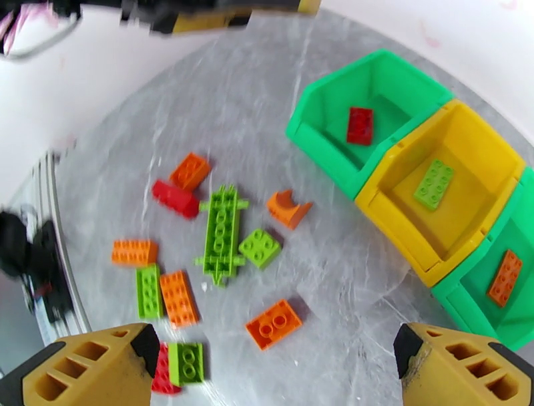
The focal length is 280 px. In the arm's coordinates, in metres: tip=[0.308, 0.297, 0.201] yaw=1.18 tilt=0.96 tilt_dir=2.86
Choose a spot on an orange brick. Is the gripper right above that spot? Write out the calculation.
Orange brick: pixel (179, 299)
Where the gripper would land: (305, 340)
Gap right in the picture: about -0.138 m
Gap up in the picture: about 0.043 m
Picture right, in the arm's axes = (cos(yaw), sin(yaw)) = (cos(1.18), sin(1.18)) = (0.381, 0.925)
Picture up, in the arm's axes = (-sin(yaw), cos(yaw)) = (-0.925, 0.381)
Move = gap right * picture right + gap up * picture up = -0.138 * (0.381, 0.925) + 0.043 * (-0.925, 0.381) = (-0.092, -0.111) m
New position = tip + move = (0.308, 0.297) + (-0.092, -0.111) = (0.216, 0.186) m
Distance to move = sqrt((-0.092)^2 + (-0.111)^2) = 0.144 m
Lined up (within 0.02 m)? 0.144 >= 0.02, so no
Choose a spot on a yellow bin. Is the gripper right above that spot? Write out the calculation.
Yellow bin: pixel (438, 238)
Where the gripper would land: (305, 340)
Gap right in the picture: about 0.155 m
Gap up in the picture: about 0.093 m
Picture right, in the arm's axes = (cos(yaw), sin(yaw)) = (cos(1.18), sin(1.18)) = (0.381, 0.925)
Picture up, in the arm's axes = (-sin(yaw), cos(yaw)) = (-0.925, 0.381)
Move = gap right * picture right + gap up * picture up = 0.155 * (0.381, 0.925) + 0.093 * (-0.925, 0.381) = (-0.027, 0.179) m
New position = tip + move = (0.308, 0.297) + (-0.027, 0.179) = (0.281, 0.476) m
Distance to move = sqrt((-0.027)^2 + 0.179^2) = 0.181 m
Lined up (within 0.02 m)? 0.181 >= 0.02, so no
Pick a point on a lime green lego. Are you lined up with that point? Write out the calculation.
Lime green lego: pixel (432, 186)
Where the gripper would land: (305, 340)
Gap right in the picture: about 0.159 m
Gap up in the picture: about 0.152 m
Picture right, in the arm's axes = (cos(yaw), sin(yaw)) = (cos(1.18), sin(1.18)) = (0.381, 0.925)
Picture up, in the arm's axes = (-sin(yaw), cos(yaw)) = (-0.925, 0.381)
Move = gap right * picture right + gap up * picture up = 0.159 * (0.381, 0.925) + 0.152 * (-0.925, 0.381) = (-0.080, 0.205) m
New position = tip + move = (0.308, 0.297) + (-0.080, 0.205) = (0.228, 0.502) m
Distance to move = sqrt((-0.080)^2 + 0.205^2) = 0.220 m
Lined up (within 0.02 m)? 0.220 >= 0.02, so no
